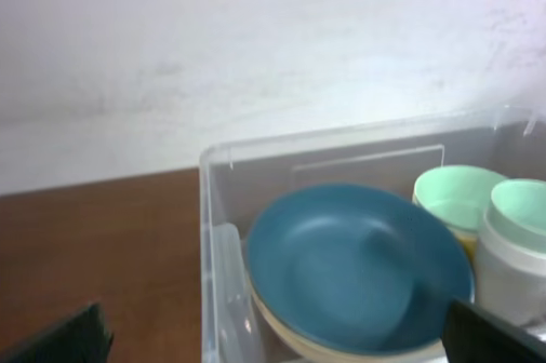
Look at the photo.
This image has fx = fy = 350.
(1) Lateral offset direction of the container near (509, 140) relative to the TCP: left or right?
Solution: Right.
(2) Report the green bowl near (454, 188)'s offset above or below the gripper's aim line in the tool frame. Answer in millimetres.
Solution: 113 mm down.
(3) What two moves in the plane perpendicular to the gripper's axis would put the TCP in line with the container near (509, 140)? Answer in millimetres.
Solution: 283 mm to the right, then 56 mm down.
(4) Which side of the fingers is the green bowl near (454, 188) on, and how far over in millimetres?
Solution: 220 mm to the right.
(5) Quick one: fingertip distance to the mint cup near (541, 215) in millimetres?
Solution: 298 mm.
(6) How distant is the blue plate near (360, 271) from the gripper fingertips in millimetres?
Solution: 287 mm.
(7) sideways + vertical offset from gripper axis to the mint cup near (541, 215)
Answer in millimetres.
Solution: 222 mm to the right, then 73 mm down.
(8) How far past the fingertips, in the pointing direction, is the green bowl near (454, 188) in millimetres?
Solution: 327 mm.
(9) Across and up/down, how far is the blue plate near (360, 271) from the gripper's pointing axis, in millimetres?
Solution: 85 mm to the right, then 160 mm down.
